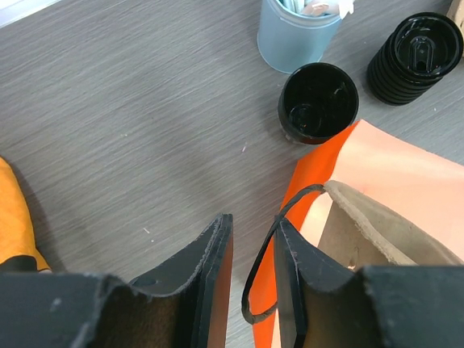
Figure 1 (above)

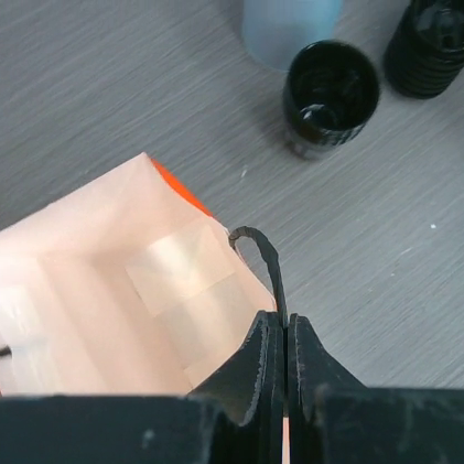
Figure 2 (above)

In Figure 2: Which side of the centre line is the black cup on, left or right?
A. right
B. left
A
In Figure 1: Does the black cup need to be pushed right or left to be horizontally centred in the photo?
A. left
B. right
A
